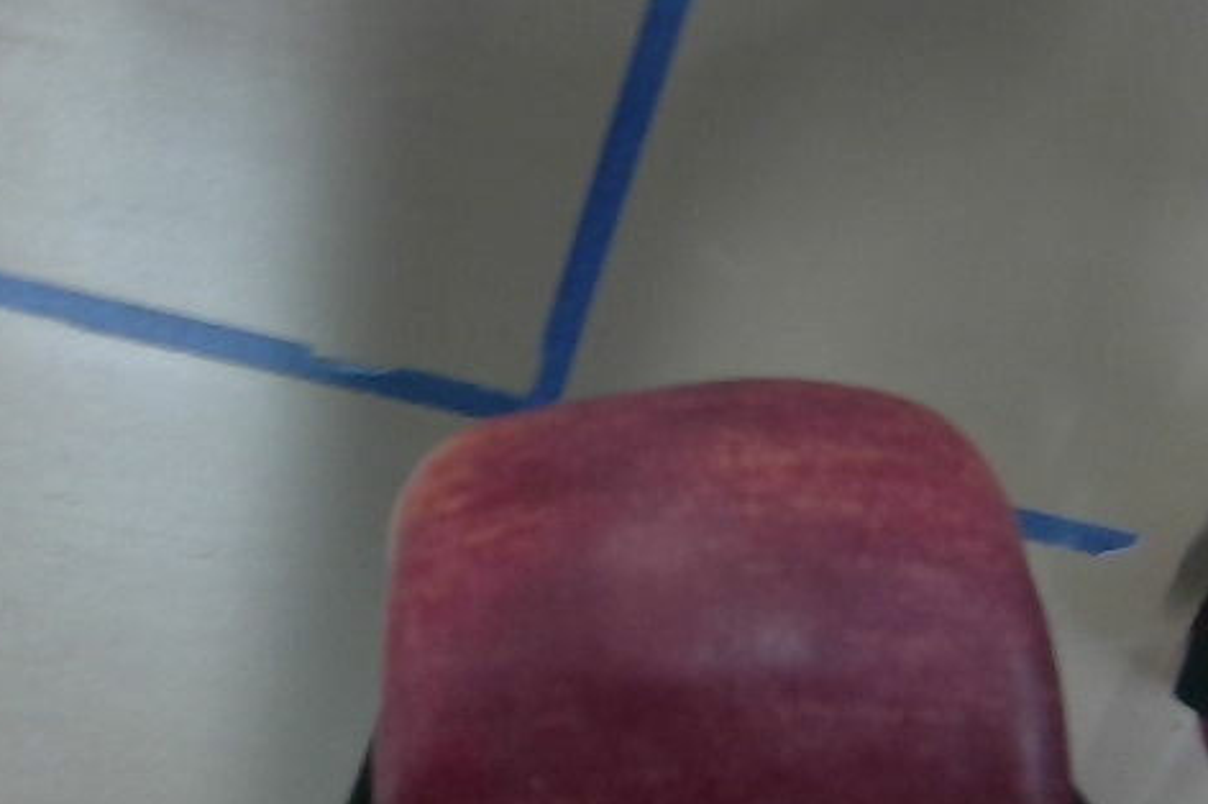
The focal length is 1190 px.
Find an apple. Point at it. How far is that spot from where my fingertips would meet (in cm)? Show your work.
Where the fingertips would meet: at (695, 753), depth ≈ 16.0 cm
Apple: at (725, 679), depth ≈ 12.1 cm
Forward = object depth − fingertip depth = 12.1 − 16.0 = -3.9 cm
Right of the fingertips ≈ 0.0 cm
Down from the fingertips ≈ -2.2 cm
Distance = √(forward² + right² + down²) = √((-3.9)² + 0.0² + (-2.2)²) = 4.5 cm
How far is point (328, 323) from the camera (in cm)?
31.0
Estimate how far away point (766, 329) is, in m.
0.322
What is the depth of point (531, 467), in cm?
13.8
